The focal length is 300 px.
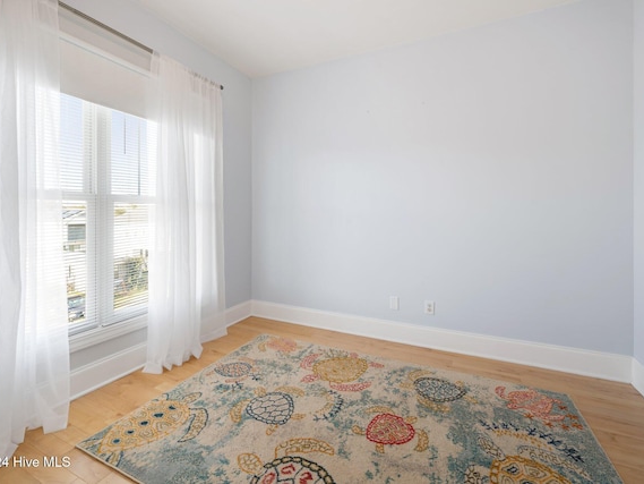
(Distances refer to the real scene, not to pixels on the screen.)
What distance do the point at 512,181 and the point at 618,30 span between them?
127 centimetres

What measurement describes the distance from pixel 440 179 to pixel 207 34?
8.42ft

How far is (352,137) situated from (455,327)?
2.16 meters

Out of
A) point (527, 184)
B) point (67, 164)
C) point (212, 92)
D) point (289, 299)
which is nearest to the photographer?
point (67, 164)

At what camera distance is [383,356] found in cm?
270

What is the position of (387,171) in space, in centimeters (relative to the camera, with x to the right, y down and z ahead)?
(67, -71, 298)

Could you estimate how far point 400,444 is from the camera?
1.61 metres

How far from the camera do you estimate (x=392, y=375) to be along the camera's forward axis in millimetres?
2345

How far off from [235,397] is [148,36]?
292cm

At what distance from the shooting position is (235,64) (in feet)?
10.9

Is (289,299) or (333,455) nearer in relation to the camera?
(333,455)

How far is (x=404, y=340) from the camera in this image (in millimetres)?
2970

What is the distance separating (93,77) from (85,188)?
2.57 ft

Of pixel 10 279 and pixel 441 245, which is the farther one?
pixel 441 245

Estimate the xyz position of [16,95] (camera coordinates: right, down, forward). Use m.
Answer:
(-1.67, -0.80, 1.67)

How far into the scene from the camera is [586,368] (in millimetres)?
2310

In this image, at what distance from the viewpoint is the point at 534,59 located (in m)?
2.40

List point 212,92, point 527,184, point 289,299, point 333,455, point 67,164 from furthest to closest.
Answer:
1. point 289,299
2. point 212,92
3. point 527,184
4. point 67,164
5. point 333,455

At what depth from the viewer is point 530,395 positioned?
2.05 metres

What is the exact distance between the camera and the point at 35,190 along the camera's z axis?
1753 mm

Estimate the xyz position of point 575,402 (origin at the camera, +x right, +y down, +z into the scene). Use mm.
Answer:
(1734, 1097, 1967)

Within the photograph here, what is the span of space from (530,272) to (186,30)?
3.73 m

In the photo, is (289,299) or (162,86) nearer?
(162,86)
